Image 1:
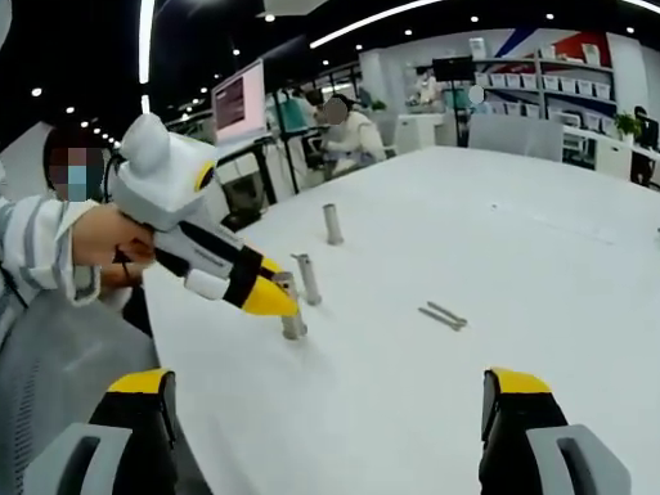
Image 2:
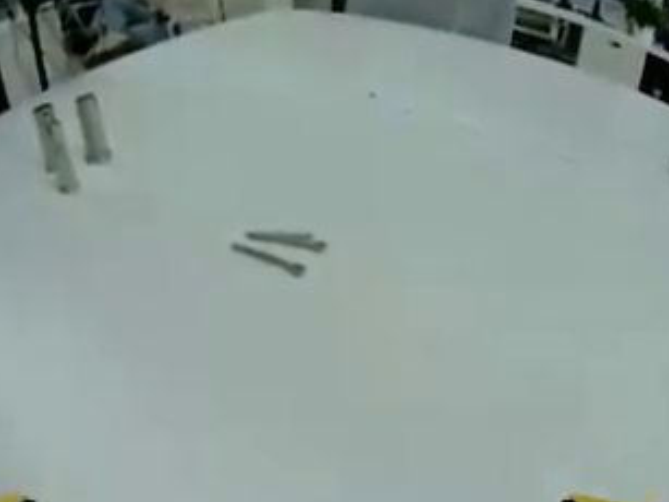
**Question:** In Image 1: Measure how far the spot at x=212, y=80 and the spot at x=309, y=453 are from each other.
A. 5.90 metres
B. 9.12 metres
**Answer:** A

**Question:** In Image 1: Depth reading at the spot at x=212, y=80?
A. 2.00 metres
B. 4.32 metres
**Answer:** B

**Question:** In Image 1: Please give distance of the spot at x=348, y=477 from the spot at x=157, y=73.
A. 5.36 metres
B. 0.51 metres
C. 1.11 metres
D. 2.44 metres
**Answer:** A

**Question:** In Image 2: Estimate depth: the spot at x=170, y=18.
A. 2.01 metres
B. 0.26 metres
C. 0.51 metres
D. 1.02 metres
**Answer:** A

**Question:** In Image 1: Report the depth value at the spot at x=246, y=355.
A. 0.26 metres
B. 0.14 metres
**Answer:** A

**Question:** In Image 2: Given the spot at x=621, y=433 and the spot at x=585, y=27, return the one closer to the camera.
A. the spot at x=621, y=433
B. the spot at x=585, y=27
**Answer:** A

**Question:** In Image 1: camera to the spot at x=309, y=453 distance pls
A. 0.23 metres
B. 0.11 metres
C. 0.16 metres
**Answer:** C

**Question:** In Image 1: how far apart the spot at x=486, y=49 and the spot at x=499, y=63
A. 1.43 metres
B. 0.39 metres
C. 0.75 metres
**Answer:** B

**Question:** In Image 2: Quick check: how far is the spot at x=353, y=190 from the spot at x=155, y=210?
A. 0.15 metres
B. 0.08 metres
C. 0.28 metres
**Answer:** A

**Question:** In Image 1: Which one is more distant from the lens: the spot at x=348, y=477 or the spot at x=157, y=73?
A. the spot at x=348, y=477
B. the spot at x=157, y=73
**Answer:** B

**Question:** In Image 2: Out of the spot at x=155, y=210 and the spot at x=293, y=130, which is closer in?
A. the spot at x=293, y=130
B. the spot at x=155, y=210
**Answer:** B

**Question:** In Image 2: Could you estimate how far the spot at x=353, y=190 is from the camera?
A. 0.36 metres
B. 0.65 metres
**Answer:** A

